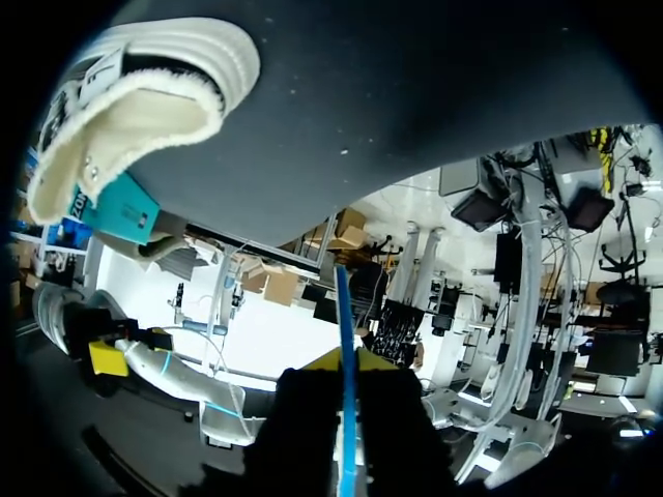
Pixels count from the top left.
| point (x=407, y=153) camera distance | 0.14 m |
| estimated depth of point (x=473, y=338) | 4.46 m |
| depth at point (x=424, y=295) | 1.78 m |
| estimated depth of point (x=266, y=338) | 2.99 m |
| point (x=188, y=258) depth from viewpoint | 2.41 m |
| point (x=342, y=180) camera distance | 0.21 m |
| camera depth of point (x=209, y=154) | 0.19 m |
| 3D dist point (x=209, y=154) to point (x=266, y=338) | 3.23 m |
